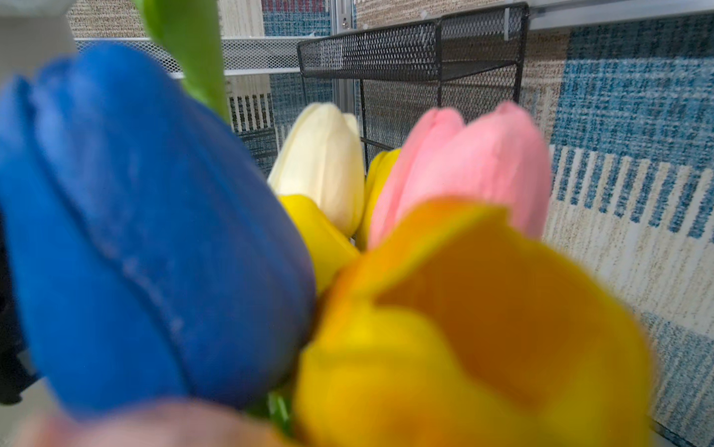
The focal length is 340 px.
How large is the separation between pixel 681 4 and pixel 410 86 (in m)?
0.327

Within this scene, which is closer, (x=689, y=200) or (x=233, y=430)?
(x=233, y=430)

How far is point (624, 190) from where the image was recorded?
383 mm

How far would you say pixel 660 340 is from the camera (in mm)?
384

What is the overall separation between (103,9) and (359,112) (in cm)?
44.6

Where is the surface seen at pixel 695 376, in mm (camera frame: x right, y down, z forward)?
(335, 144, 366)

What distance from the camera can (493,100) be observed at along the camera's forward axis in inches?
18.04

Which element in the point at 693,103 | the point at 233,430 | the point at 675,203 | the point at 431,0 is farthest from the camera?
the point at 431,0

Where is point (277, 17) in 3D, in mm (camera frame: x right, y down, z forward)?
(-151, -357, 625)

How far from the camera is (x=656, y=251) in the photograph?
0.372 m

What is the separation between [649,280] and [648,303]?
0.024 m

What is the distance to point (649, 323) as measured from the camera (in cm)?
38.9

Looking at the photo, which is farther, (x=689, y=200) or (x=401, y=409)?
(x=689, y=200)

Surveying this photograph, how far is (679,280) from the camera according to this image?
362 millimetres

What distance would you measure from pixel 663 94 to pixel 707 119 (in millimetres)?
38

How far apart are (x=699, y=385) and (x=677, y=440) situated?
69mm

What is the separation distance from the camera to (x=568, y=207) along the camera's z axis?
431 millimetres

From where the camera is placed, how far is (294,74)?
671 mm

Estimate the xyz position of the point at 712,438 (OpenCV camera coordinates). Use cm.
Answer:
(35.0, 20.1, 36.4)

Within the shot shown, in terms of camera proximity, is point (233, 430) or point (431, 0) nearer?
point (233, 430)

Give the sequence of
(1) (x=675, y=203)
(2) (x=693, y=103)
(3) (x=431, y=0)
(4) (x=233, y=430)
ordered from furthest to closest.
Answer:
(3) (x=431, y=0) → (1) (x=675, y=203) → (2) (x=693, y=103) → (4) (x=233, y=430)

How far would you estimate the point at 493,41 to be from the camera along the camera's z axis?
0.405 meters

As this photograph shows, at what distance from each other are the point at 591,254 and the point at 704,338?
0.373 ft
